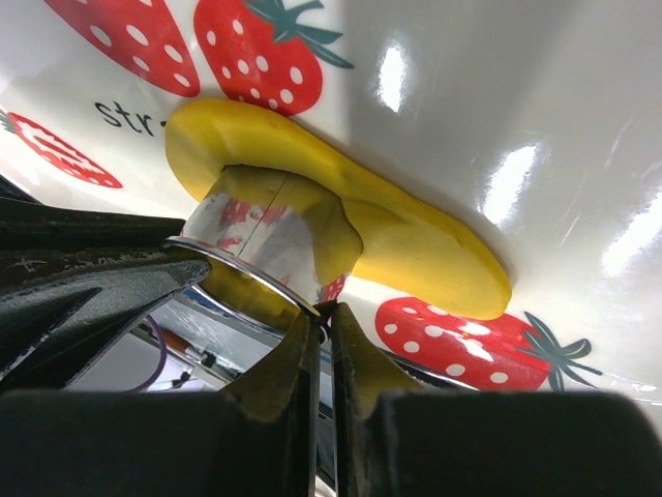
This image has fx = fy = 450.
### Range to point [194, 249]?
0.131 metres

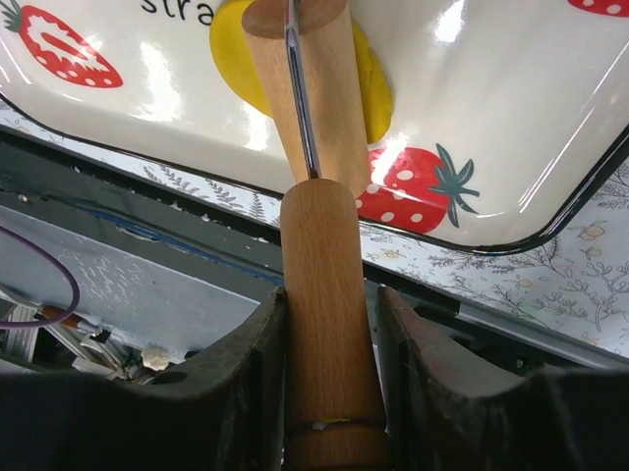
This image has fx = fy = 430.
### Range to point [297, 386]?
0.116 metres

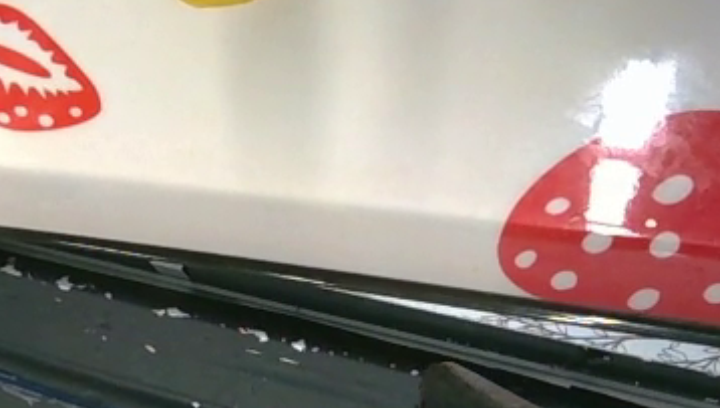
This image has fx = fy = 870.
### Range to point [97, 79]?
0.287 metres

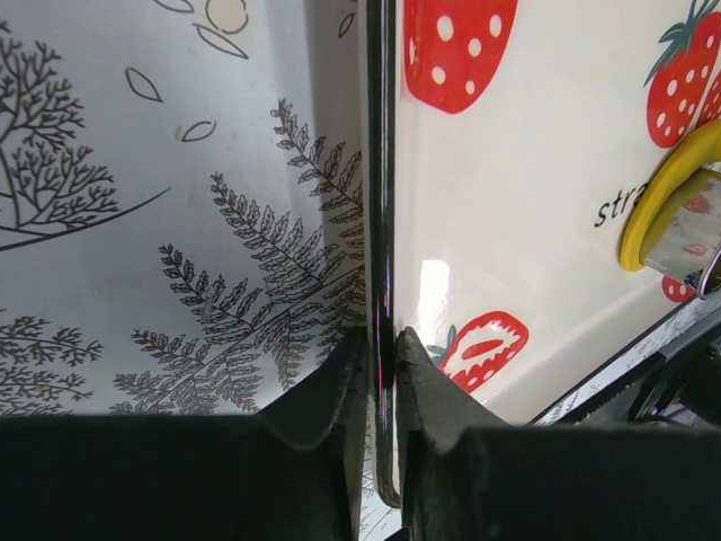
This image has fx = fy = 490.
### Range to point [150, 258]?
0.100 metres

